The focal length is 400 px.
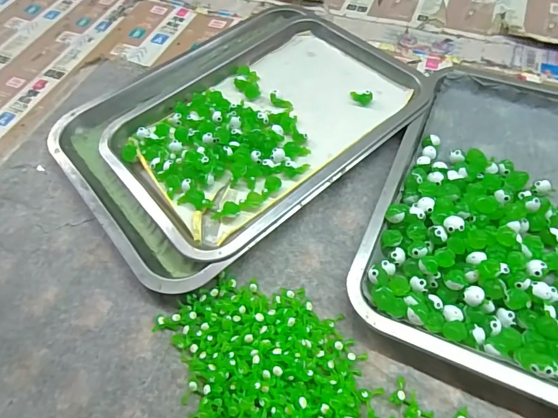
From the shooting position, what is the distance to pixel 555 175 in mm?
369

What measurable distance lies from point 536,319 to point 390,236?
0.386 ft

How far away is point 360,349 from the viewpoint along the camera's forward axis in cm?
30.3

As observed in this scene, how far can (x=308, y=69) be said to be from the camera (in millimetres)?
468

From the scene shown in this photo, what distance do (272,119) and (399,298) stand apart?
226 millimetres

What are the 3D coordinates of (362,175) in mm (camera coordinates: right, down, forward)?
(82, -33, 387)

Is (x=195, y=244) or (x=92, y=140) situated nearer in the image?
(x=195, y=244)

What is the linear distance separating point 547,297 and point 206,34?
1.590 ft

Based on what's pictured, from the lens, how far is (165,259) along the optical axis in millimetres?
352

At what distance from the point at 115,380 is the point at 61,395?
4.0 centimetres

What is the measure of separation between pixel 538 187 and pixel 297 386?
27.2 centimetres

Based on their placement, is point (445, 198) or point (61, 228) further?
point (61, 228)

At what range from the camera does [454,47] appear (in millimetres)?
477

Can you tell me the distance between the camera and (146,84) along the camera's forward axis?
455 mm

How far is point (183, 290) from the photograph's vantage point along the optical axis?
321 mm

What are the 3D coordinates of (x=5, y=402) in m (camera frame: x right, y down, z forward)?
(-0.203, 0.143, 0.300)

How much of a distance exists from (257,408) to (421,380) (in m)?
0.119

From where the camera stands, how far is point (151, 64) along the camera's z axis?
498mm

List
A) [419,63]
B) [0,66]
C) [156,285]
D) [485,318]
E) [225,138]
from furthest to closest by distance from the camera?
[0,66]
[419,63]
[225,138]
[156,285]
[485,318]

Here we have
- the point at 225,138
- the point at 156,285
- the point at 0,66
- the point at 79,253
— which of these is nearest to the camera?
the point at 156,285

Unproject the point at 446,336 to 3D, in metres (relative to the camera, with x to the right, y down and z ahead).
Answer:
(0.123, 0.094, 0.292)

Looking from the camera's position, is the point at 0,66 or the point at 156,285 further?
the point at 0,66

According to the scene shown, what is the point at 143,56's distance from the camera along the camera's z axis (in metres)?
0.507
